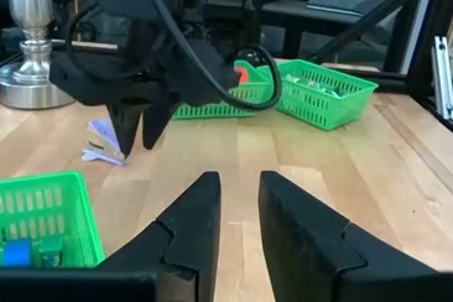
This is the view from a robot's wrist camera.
wrist-cam gripper alignment to the blue block: left 0.144 m, down 0.131 m
remaining stroke from fingertips to the blue block: 0.144 m
